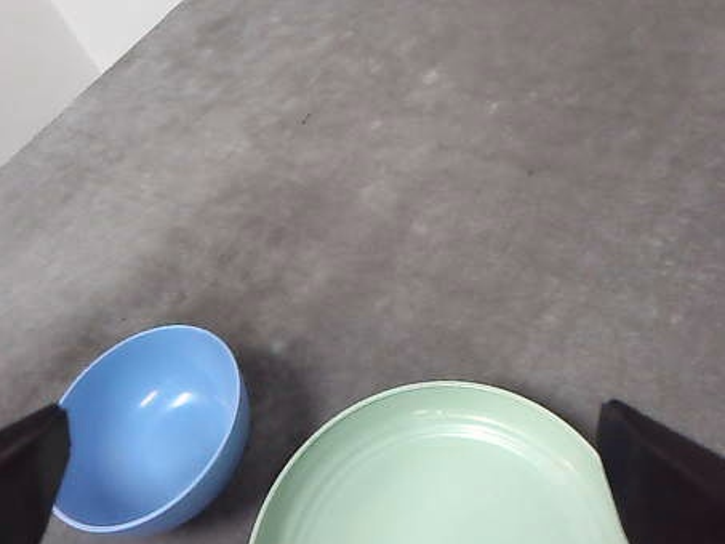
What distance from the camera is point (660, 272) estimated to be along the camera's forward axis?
0.448 metres

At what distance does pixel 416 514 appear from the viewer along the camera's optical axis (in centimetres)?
39.7

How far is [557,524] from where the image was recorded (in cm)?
37.5

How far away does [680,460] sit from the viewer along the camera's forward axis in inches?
3.96

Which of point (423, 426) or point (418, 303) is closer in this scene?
point (423, 426)

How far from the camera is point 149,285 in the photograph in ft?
1.942

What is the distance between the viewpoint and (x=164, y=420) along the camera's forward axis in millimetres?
489

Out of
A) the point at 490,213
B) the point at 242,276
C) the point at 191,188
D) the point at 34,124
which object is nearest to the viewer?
the point at 490,213

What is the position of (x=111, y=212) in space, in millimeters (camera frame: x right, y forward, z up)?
(-238, 673, 57)

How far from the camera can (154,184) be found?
680 mm

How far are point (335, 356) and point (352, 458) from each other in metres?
0.084

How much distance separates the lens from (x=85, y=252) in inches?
25.50

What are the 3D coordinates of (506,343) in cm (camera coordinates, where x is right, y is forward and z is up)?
(8.9, 45.1, -4.4)

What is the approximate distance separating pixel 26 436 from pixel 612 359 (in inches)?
14.59

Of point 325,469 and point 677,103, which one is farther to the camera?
point 677,103

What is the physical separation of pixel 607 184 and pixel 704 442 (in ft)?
0.635

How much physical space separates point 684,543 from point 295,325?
0.425 meters

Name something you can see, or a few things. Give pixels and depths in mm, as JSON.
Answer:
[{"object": "green plate", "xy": [444, 519], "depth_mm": 392}, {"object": "blue bowl", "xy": [152, 428], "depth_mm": 486}]
